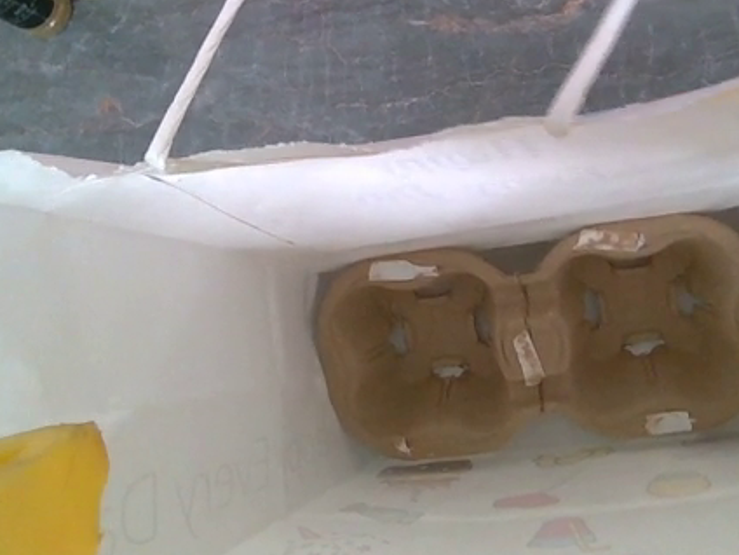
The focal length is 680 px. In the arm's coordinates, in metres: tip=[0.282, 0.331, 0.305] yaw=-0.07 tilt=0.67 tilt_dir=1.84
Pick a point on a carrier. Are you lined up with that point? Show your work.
Carrier: at (539, 349)
Going straight down, the gripper lands at: (581, 361)
Offset right in the picture: about -0.017 m
Offset up in the picture: about 0.006 m
Picture right, in the arm's axes = (cos(yaw), sin(yaw)) = (cos(-0.07), sin(-0.07)) = (0.998, -0.070)
Picture up, in the arm's axes = (-sin(yaw), cos(yaw)) = (0.070, 0.998)
Move = offset right * picture right + offset up * picture up = -0.017 * (0.998, -0.070) + 0.006 * (0.070, 0.998) = (-0.017, 0.007) m
Goal = tip + move = (0.282, 0.331) + (-0.017, 0.007) = (0.265, 0.338) m
Distance to move = sqrt((-0.017)^2 + 0.007^2) = 0.018 m
Lined up (within 0.02 m)? 0.018 < 0.02, so yes
